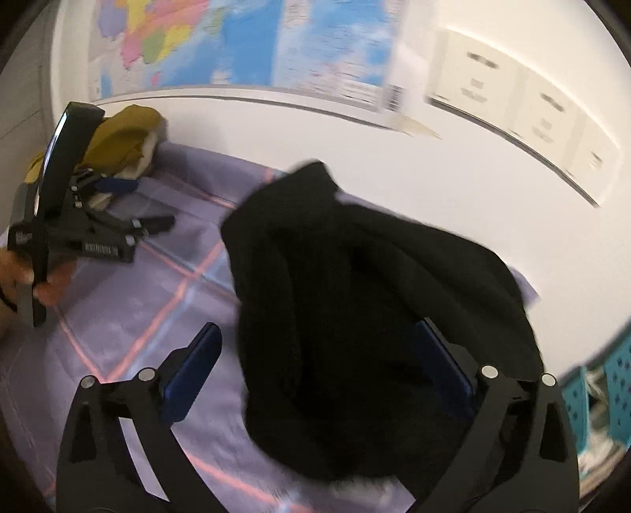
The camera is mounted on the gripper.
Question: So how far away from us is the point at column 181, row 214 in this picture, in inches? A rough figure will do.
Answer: About 12 inches.

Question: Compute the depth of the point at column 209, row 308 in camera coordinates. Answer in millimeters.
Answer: About 213 millimeters.

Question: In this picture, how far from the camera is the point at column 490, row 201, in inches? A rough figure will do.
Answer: About 9 inches.

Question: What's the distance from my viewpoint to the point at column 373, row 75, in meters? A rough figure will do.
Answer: About 0.22 meters.

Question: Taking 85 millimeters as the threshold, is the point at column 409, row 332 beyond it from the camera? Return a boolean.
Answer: True

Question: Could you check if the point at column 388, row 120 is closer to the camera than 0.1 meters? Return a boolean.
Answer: False

